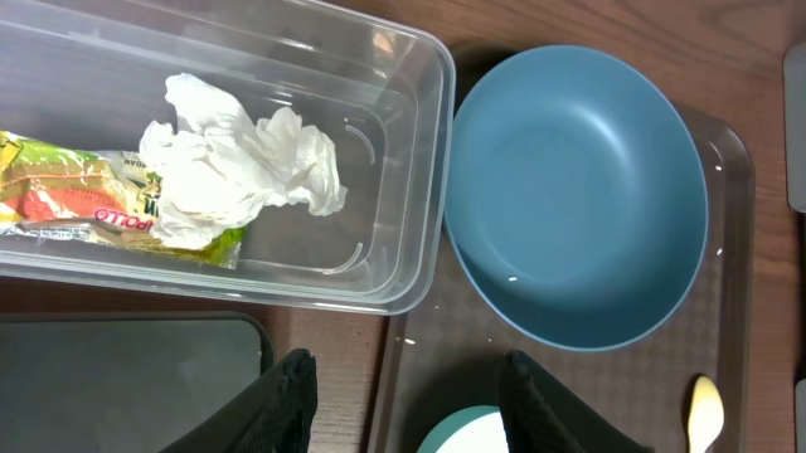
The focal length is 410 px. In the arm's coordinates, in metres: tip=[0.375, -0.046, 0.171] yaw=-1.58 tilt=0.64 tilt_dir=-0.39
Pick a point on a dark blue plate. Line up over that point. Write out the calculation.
Dark blue plate: at (577, 205)
Spot straight below the gripper: (329, 313)
Error right in the image ~ 0.186 m
Error up in the image ~ 0.080 m
Image right, in the arm's axes = (cos(yaw), sin(yaw)) = (cos(-1.58), sin(-1.58)) = (-0.009, -1.000)
Image up, in the arm's axes = (-sin(yaw), cos(yaw)) = (1.000, -0.009)
Move = error right * image right + error up * image up = 0.186 * (-0.009, -1.000) + 0.080 * (1.000, -0.009) = (0.078, -0.187) m
Target = tip + move = (0.375, -0.046) + (0.078, -0.187) = (0.453, -0.233) m
Length of the move = sqrt(0.078**2 + (-0.187)**2) = 0.203 m
Lined up before moving (within 0.02 m)? 0.203 >= 0.02, so no
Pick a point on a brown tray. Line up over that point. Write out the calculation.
Brown tray: at (448, 340)
Spot straight below the gripper: (329, 313)
Error right in the image ~ 0.082 m
Error up in the image ~ -0.019 m
Image right, in the arm's axes = (cos(yaw), sin(yaw)) = (cos(-1.58), sin(-1.58)) = (-0.009, -1.000)
Image up, in the arm's axes = (-sin(yaw), cos(yaw)) = (1.000, -0.009)
Move = error right * image right + error up * image up = 0.082 * (-0.009, -1.000) + (-0.019) * (1.000, -0.009) = (-0.020, -0.082) m
Target = tip + move = (0.375, -0.046) + (-0.020, -0.082) = (0.355, -0.128) m
Length of the move = sqrt((-0.020)**2 + (-0.082)**2) = 0.084 m
Lined up before moving (within 0.02 m)? 0.084 >= 0.02, so no
